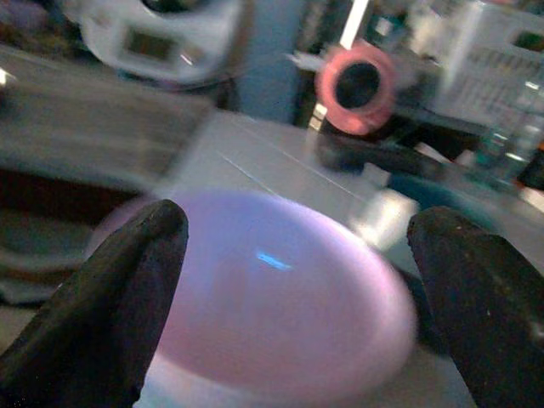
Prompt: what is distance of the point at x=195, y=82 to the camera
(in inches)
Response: I'd estimate 26.3 inches.

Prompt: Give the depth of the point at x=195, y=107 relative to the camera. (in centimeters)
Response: Somewhere near 60.0 centimeters.

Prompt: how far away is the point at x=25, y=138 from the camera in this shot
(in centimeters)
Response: Looks like 37.8 centimeters.

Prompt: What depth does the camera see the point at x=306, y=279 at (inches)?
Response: I'd estimate 8.3 inches.

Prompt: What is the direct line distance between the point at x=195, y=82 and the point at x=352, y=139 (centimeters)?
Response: Somewhere around 32.2 centimeters.

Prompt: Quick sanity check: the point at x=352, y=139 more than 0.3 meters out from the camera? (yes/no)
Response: Yes.

